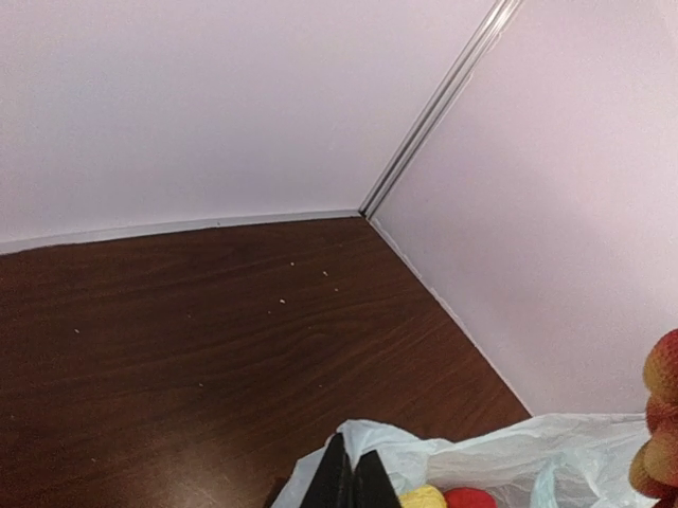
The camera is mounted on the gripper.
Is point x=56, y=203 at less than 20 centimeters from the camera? No
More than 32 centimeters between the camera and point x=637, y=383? Yes
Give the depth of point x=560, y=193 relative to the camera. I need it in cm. 55.8 centimeters
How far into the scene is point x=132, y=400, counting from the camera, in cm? 29.7 centimeters
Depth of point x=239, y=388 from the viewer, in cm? 37.3 centimeters
